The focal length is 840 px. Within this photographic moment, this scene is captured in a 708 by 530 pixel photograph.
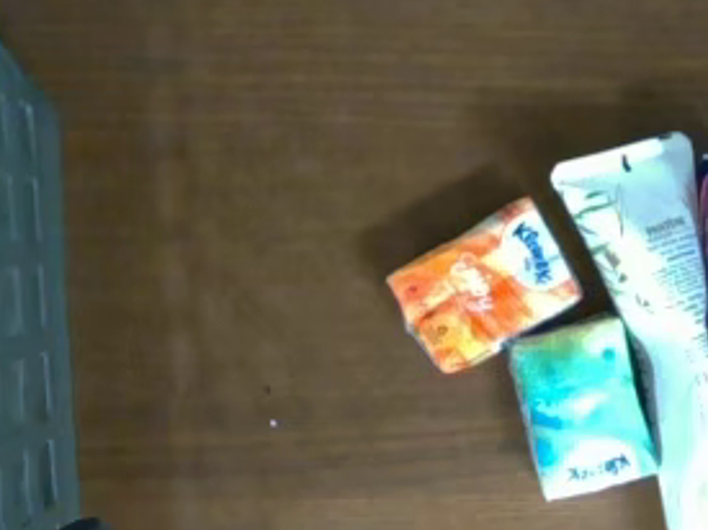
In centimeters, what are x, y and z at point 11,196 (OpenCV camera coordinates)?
(-13.8, -2.8, 38.5)

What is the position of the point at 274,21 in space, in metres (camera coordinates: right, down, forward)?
(-0.035, -0.114, 0.410)

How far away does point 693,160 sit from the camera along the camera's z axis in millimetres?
375

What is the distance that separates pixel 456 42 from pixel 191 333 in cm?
18.6

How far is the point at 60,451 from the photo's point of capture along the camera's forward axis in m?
0.414

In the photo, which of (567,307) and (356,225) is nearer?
(567,307)

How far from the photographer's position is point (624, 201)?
1.104 feet

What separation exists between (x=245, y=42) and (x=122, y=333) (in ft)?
0.489

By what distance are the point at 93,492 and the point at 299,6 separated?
0.820 feet

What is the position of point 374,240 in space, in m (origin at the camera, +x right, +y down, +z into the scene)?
(0.011, -0.012, 0.403)

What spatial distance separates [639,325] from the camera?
338 mm

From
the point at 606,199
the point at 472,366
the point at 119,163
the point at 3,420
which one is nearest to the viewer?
the point at 606,199

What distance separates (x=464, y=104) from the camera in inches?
15.52

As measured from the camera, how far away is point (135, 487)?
42.7 centimetres

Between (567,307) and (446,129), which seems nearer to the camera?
(567,307)

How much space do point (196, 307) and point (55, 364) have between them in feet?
0.215

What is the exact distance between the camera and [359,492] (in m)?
0.407

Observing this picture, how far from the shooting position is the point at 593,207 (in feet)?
1.101

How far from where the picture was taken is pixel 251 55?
0.413 m

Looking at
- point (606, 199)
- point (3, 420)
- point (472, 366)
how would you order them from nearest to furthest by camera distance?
point (606, 199) < point (3, 420) < point (472, 366)

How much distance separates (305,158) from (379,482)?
158 millimetres

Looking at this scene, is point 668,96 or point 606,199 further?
point 668,96

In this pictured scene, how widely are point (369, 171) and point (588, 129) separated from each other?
0.346 ft
